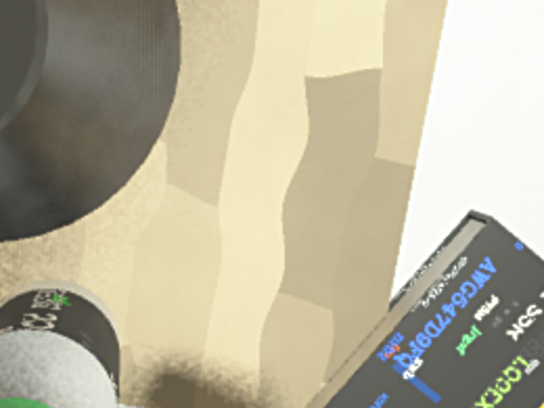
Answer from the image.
**Question:** What distance separates point (260, 369) from the camera, in m? A rough figure will do. Tell me briefly.
**Answer:** About 0.31 metres from the camera.

**Question:** If I'm looking through this camera, how far away is point (509, 134), in m? A rough figure will do. Tell me briefly.
**Answer:** Depth: 0.31 metres.

**Question:** Am I right that point (331, 293) is closer to the camera than point (40, 400), or not? (Y/N)
**Answer:** N

**Question:** Distance from point (260, 369) to point (517, 176), in m? A rough figure will do. Tell me briefly.
**Answer:** Around 0.10 metres, point to point.

**Question:** Measure the straight-line distance from point (331, 293) to point (40, 400). Use m. A rough figure will do. Tell me briefly.
**Answer:** Straight line: 0.13 metres.

**Question:** Find the distance between point (517, 176) and the camera. Use m. A rough figure will do. Tell me briefly.
**Answer:** Close to 0.31 metres.

